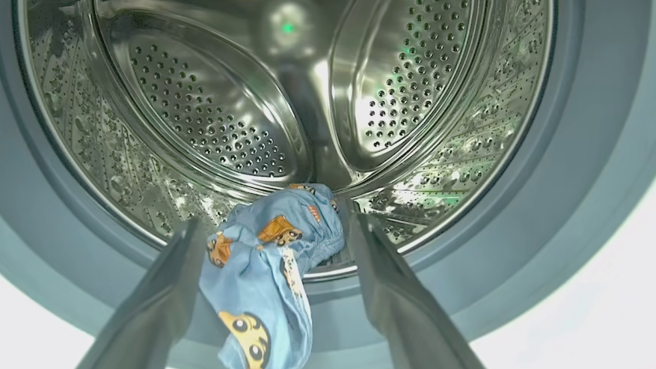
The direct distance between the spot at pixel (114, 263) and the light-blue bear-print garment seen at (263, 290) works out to 3.5 inches.
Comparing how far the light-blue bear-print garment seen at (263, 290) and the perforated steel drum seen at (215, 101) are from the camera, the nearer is the light-blue bear-print garment.
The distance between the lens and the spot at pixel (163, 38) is 16.5 inches.
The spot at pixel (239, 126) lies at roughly 18.8 inches from the camera.
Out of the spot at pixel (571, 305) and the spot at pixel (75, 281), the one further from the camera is the spot at pixel (571, 305).
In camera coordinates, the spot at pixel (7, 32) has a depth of 6.2 inches.
